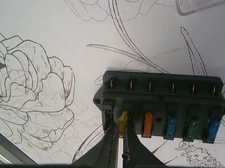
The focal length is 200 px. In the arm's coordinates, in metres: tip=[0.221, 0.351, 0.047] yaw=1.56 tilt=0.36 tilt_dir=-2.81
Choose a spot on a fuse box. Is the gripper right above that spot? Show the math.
Fuse box: pixel (162, 104)
Going straight down, the gripper lands at: (117, 120)
Error right in the image: about 0.034 m
Error up in the image: about 0.017 m
Image right, in the arm's axes = (cos(yaw), sin(yaw)) = (cos(1.56), sin(1.56)) = (0.011, 1.000)
Image up, in the arm's axes = (-sin(yaw), cos(yaw)) = (-1.000, 0.011)
Move = error right * image right + error up * image up = 0.034 * (0.011, 1.000) + 0.017 * (-1.000, 0.011) = (-0.017, 0.034) m
Goal = tip + move = (0.221, 0.351) + (-0.017, 0.034) = (0.204, 0.385) m
Distance to move = sqrt((-0.017)^2 + 0.034^2) = 0.038 m
Lined up (within 0.02 m)? 0.038 >= 0.02, so no
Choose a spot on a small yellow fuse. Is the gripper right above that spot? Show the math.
Small yellow fuse: pixel (123, 119)
Going straight down, the gripper lands at: (117, 120)
Error right in the image: about 0.007 m
Error up in the image: about 0.011 m
Image right, in the arm's axes = (cos(yaw), sin(yaw)) = (cos(1.56), sin(1.56)) = (0.011, 1.000)
Image up, in the arm's axes = (-sin(yaw), cos(yaw)) = (-1.000, 0.011)
Move = error right * image right + error up * image up = 0.007 * (0.011, 1.000) + 0.011 * (-1.000, 0.011) = (-0.011, 0.007) m
Goal = tip + move = (0.221, 0.351) + (-0.011, 0.007) = (0.210, 0.358) m
Distance to move = sqrt((-0.011)^2 + 0.007^2) = 0.013 m
Lined up (within 0.02 m)? 0.013 < 0.02, so yes
